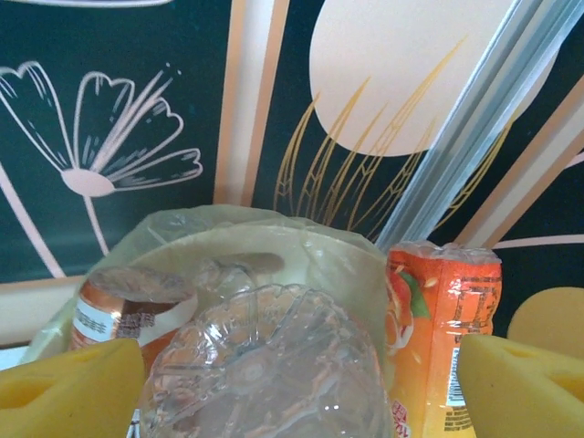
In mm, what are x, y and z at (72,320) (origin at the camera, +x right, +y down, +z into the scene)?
(-116, 52, 189)

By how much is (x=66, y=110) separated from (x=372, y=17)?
0.25 metres

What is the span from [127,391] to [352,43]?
1.006ft

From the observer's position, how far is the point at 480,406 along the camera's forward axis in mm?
83

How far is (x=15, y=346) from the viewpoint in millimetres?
448

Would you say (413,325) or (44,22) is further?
(44,22)

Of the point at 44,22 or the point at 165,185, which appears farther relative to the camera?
the point at 165,185

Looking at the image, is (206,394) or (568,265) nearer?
(206,394)

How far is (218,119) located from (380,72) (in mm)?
157

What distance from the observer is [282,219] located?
270 mm

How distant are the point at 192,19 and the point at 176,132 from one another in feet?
0.31

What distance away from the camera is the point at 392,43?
1.039 ft

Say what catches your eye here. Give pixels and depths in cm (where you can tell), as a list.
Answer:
- clear bottle (265,365)
- orange wrapper (443,319): 18.7 cm

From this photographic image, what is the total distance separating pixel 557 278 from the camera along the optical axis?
34.7cm

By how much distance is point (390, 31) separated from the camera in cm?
30.7

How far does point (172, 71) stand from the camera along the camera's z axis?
277 mm

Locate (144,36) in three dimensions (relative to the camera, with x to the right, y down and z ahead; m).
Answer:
(-0.105, -0.132, 0.254)

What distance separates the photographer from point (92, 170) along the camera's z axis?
1.038 ft
